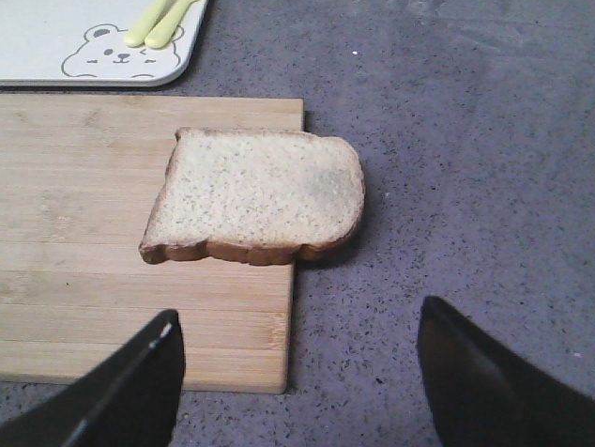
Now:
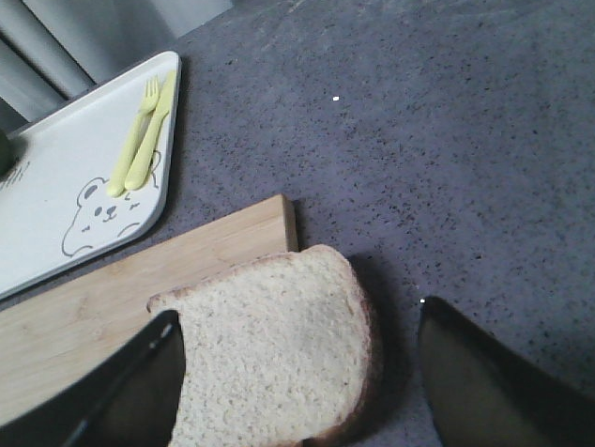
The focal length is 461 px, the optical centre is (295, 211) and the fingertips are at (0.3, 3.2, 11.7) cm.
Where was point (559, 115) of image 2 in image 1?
[508, 125]
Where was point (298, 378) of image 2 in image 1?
[305, 210]
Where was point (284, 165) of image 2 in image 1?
[301, 83]
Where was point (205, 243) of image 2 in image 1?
[227, 110]
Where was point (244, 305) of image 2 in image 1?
[267, 157]
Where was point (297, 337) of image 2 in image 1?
[308, 187]
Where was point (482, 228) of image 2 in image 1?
[441, 173]
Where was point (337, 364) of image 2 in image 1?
[335, 209]
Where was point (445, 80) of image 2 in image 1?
[440, 74]
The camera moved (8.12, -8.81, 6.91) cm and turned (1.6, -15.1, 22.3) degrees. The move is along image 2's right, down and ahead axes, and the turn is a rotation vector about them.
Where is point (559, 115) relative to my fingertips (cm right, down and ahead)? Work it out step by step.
In image 1: (508, 125)
Lens distortion: small
With the camera's turn undone = (508, 125) rotated by (-1.6, 15.1, -22.3) degrees = (616, 13)
Shift in y = 13 - 115 = -102 px
Pixels from centre = 13 - 211 = -198 px
Depth = (focal length * move down - pixels from centre * move ahead) / shift = (461 * (-8.81) - (-198) * 6.91) / (-102) = (-4061.41 - (-1368.18)) / (-102) = -2693.23 / (-102) = 26.4 cm
Right of the camera = (x - centre x) * depth / focal length = (559 - 295) * 26.4 / 461 = 15.1 cm
Down from the camera = (y - centre y) * depth / focal length = (115 - 211) * 26.4 / 461 = -5.5 cm
From the fingertips = (right, down, depth) - fingertips = (15.1, -5.5, 26.4) - (0.3, 3.2, 11.7) = (14.8, -8.7, 14.7) cm
Would the fingertips close on that exact spot? no
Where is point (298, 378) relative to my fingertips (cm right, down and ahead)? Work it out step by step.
In image 1: (305, 210)
Lens distortion: small
With the camera's turn undone = (305, 210) rotated by (-1.6, 15.1, -22.3) degrees = (428, 195)
Shift in y = 195 - 378 = -183 px
Pixels from centre = 195 - 211 = -16 px
Depth = (focal length * move down - pixels from centre * move ahead) / shift = (461 * (-8.81) - (-16) * 6.91) / (-183) = (-4061.41 - (-110.56)) / (-183) = -3950.85 / (-183) = 21.6 cm
Right of the camera = (x - centre x) * depth / focal length = (298 - 295) * 21.6 / 461 = 0.1 cm
Down from the camera = (y - centre y) * depth / focal length = (378 - 211) * 21.6 / 461 = 7.8 cm
From the fingertips = (right, down, depth) - fingertips = (0.1, 7.8, 21.6) - (0.3, 3.2, 11.7) = (-0.2, 4.6, 9.9) cm
Would the fingertips close on that exact spot? no
